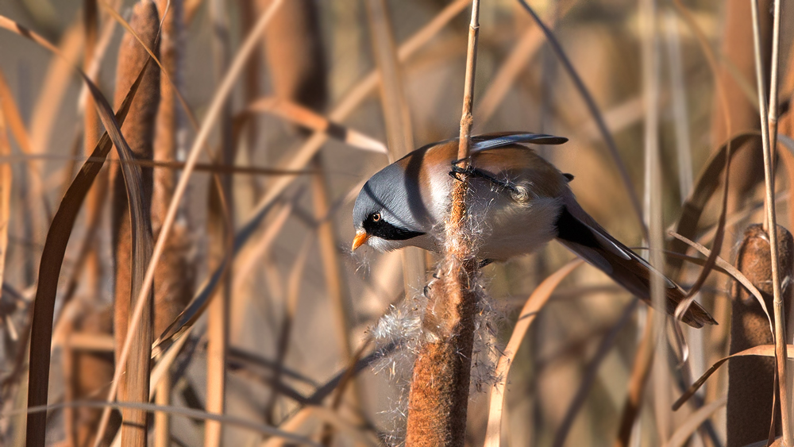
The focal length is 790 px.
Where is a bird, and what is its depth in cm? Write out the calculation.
Pixel: (498, 211)
Opposite edges: (374, 176), (714, 319)
Size in the image = sqrt((714 - 374)**2 + (319 - 176)**2) = 369 px
Actual size ~ 15.0 cm
Distance = focal length * actual size / size in the image = 790 * 15.0 / 369 = 32.1 cm
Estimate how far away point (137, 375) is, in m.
0.236
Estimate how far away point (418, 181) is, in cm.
31.4
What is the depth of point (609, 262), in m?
0.327
